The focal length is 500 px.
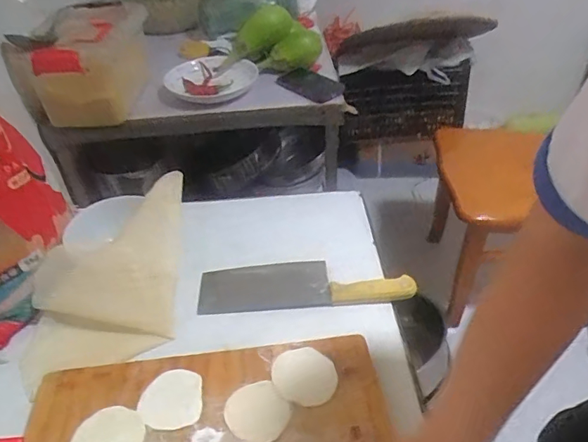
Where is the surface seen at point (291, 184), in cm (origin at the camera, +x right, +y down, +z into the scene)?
(-0.7, -9.8, 133.8)

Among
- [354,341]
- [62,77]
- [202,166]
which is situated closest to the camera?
[354,341]

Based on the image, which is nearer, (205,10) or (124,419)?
(124,419)

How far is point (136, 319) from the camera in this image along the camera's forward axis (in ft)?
2.098

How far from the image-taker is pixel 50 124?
1.063 meters

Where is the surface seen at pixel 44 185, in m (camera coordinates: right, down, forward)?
(-0.333, -0.047, 0.663)

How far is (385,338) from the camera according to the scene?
0.628m

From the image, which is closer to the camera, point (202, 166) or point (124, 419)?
point (124, 419)

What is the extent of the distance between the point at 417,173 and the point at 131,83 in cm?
135.5

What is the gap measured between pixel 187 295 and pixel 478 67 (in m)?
1.545

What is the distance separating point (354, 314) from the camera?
65.5 centimetres

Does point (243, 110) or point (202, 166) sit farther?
point (202, 166)

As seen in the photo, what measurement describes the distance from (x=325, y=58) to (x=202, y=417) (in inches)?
32.73

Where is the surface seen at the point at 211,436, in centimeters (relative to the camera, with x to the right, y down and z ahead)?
(-8.4, 21.8, 50.3)

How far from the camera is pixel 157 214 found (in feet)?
2.487

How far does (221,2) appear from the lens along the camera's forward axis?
1.371m

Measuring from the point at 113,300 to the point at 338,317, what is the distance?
292mm

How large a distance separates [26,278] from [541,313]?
58.9 cm

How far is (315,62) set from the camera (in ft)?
3.677

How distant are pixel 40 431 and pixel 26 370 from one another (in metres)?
0.137

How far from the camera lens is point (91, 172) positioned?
116.4 cm

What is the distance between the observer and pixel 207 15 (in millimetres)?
1394

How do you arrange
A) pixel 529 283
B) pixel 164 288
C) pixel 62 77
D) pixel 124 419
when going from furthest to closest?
pixel 62 77 → pixel 164 288 → pixel 124 419 → pixel 529 283
